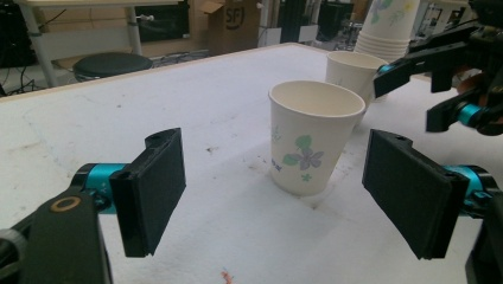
Question: How long do you think the flower-printed cup near (314, 136) is? Tell me briefly.
Answer: Probably 9.8 cm.

Question: Determine whether the flower-printed cup near (314, 136) is narrower than 9 cm.
Answer: yes

